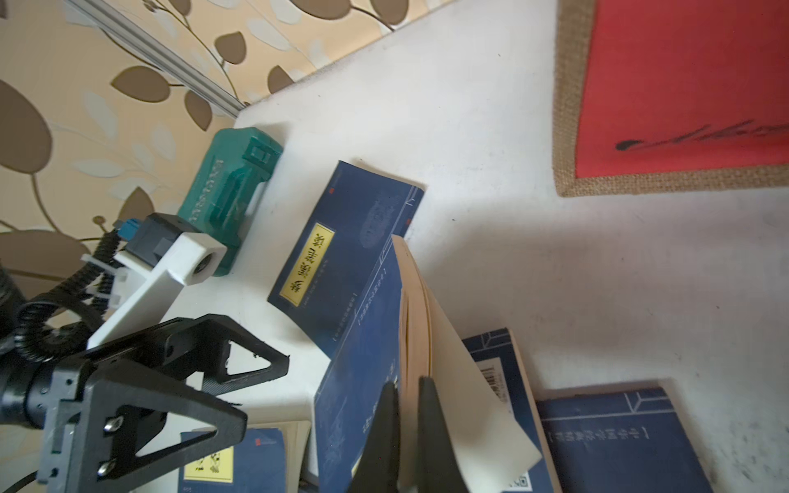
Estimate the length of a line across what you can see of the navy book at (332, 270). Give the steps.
Actual span ≈ 18.8 cm
Edges: (301, 328), (383, 176)
Span in pixels = √((383 - 301)² + (328 - 176)²) = 173 px
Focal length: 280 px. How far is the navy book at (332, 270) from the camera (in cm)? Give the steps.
Depth = focal length × actual span / span in pixels = 280 × 18.8 / 173 = 30.4 cm
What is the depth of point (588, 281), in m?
0.19
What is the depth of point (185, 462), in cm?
17.3
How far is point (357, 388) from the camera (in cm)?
19.1
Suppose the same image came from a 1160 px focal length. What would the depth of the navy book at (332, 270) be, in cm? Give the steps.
Depth = focal length × actual span / span in pixels = 1160 × 18.8 / 173 = 126.1 cm
